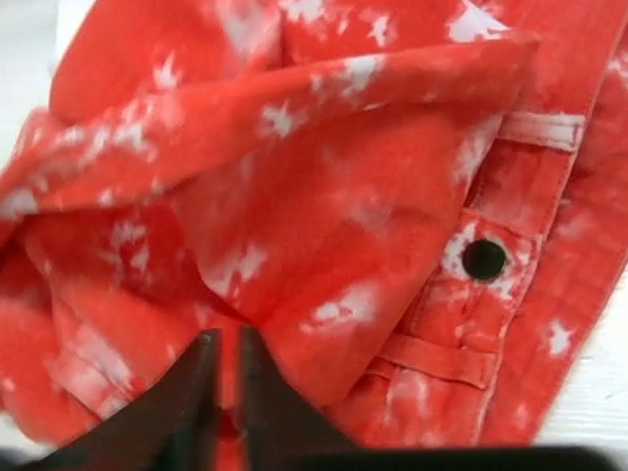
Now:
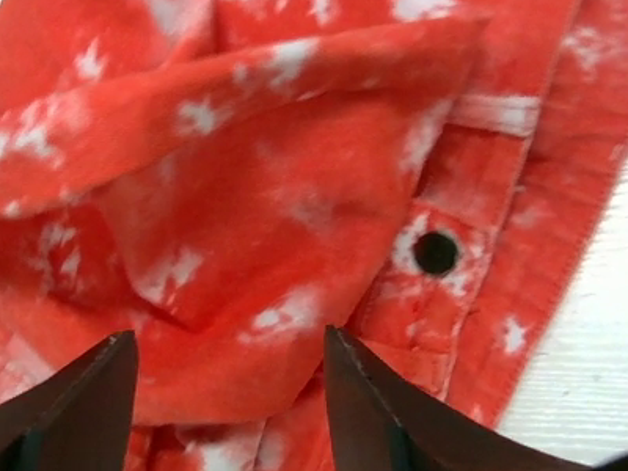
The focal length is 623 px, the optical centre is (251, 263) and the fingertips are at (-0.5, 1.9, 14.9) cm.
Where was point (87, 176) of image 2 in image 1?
[177, 169]
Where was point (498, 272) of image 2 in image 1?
[543, 278]
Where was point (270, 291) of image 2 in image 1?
[330, 287]
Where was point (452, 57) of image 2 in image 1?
[505, 76]
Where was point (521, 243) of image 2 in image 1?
[567, 252]
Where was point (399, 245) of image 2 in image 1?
[449, 251]
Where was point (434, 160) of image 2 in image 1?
[483, 173]
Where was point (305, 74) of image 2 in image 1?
[372, 86]
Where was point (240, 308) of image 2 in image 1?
[301, 302]
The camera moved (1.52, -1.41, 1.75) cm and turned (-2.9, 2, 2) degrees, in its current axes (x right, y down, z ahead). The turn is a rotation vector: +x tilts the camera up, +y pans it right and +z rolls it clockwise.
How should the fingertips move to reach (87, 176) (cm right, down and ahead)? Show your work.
Same point in image 1: (177, 169)
Lens distortion: small
With the camera's turn undone = (177, 169) rotated by (2.9, -2, -2) degrees = (150, 139)
Disparity in x = 150 − 87 = 63 px
Pixels from centre = 150 − 251 = -101 px
Depth = (focal length × move right − pixels from centre × move ahead) ÷ disparity = (623 × 1.52 − (-101) × 1.75) ÷ 63 = (946.96 − (-176.75)) ÷ 63 = 1123.71 ÷ 63 = 17.8 cm
Right of the camera = (x − centre x) × depth ÷ focal length = (87 − 251) × 17.8 ÷ 623 = -4.7 cm
Down from the camera = (y − centre y) × depth ÷ focal length = (176 − 263) × 17.8 ÷ 623 = -2.5 cm
Offset = (right, down, depth) − fingertips = (-4.7, -2.5, 17.8) − (-0.5, 1.9, 14.9) = (-4.2, -4.4, 2.9) cm
Would the fingertips close on that exact spot? no
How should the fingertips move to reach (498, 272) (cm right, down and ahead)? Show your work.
Same point in image 1: (543, 278)
Lens distortion: small
With the camera's turn undone = (543, 278) rotated by (2.9, -2, -2) degrees = (517, 237)
Disparity in y = 237 − 272 = -35 px
Pixels from centre = 237 − 263 = -26 px
Depth = (focal length × move down − pixels from centre × move ahead) ÷ disparity = (623 × (-1.41) − (-26) × 1.75) ÷ (-35) = (-878.43 − (-45.5)) ÷ (-35) = -832.93 ÷ (-35) = 23.8 cm
Right of the camera = (x − centre x) × depth ÷ focal length = (498 − 251) × 23.8 ÷ 623 = 9.4 cm
Down from the camera = (y − centre y) × depth ÷ focal length = (272 − 263) × 23.8 ÷ 623 = 0.3 cm
Offset = (right, down, depth) − fingertips = (9.4, 0.3, 23.8) − (-0.5, 1.9, 14.9) = (9.9, -1.6, 8.9) cm
Would the fingertips close on that exact spot? no
